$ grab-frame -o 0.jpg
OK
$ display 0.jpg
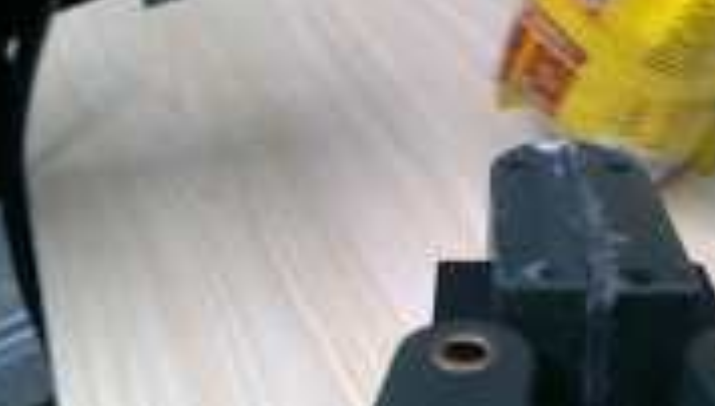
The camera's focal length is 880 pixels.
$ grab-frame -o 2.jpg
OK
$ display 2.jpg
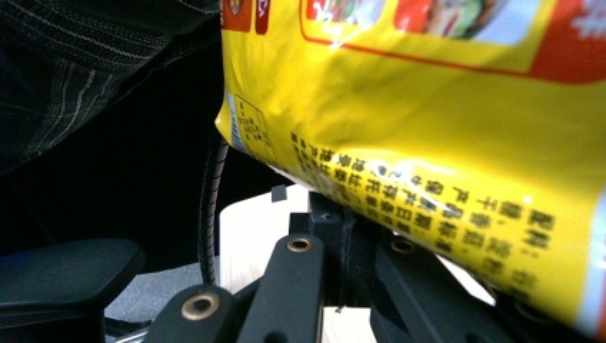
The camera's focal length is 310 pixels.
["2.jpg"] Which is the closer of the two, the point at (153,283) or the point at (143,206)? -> the point at (143,206)
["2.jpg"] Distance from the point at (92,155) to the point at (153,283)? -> 789 mm
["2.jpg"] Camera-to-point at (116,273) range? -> 272 mm
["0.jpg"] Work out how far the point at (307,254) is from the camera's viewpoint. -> 313 mm
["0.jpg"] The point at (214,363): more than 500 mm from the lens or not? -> nope
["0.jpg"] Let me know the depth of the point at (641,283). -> 80 mm
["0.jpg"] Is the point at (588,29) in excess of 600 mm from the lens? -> nope
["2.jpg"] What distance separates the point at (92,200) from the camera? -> 824 mm
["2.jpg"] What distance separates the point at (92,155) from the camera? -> 766 mm
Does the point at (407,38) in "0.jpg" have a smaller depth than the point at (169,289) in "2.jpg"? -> yep
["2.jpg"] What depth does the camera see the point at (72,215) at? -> 827 mm
